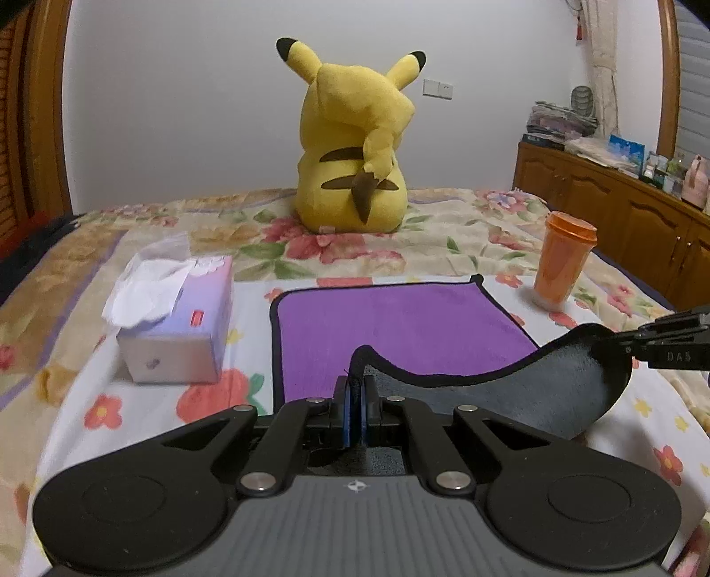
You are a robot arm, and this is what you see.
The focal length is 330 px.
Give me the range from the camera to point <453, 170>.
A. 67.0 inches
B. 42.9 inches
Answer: A
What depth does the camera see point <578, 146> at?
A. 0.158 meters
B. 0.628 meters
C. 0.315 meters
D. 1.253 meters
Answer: D
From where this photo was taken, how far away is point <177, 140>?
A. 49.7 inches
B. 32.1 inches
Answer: A
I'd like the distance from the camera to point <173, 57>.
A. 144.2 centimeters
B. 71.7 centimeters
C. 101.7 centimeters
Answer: C
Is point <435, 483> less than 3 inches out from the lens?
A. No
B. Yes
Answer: B
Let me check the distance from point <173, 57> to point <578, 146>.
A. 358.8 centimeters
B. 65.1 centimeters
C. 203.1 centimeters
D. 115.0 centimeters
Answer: C
